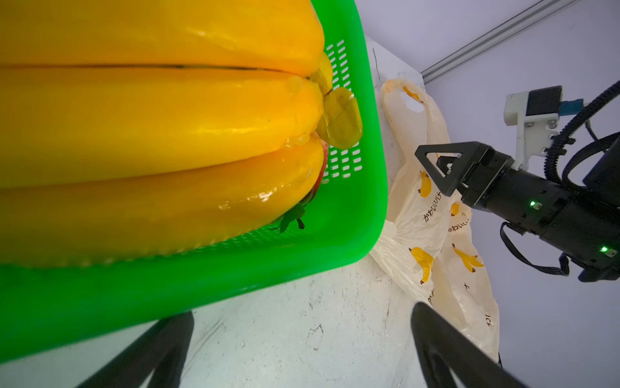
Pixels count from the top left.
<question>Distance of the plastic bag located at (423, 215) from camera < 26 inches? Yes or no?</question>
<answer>Yes.</answer>
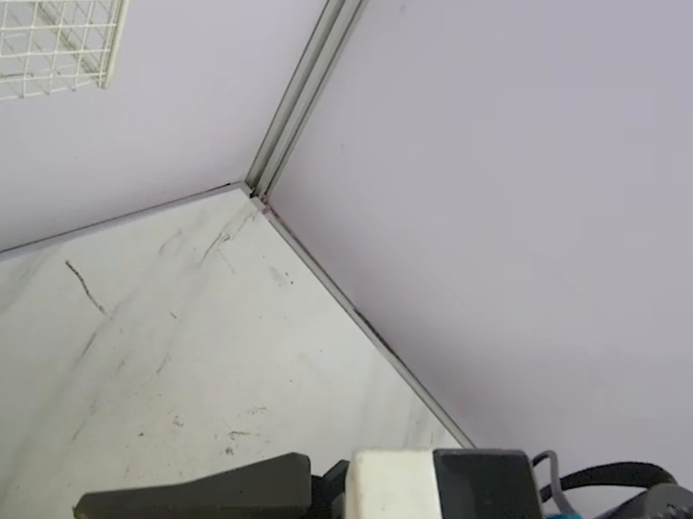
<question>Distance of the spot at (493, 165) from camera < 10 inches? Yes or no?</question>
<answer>No.</answer>
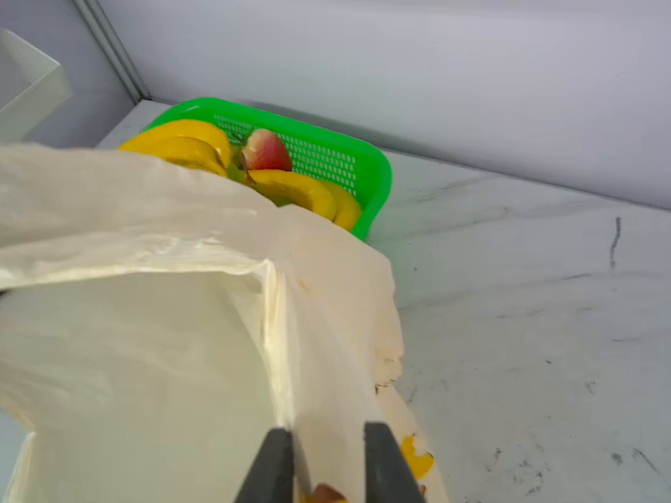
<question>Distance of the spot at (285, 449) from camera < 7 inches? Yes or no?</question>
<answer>Yes.</answer>
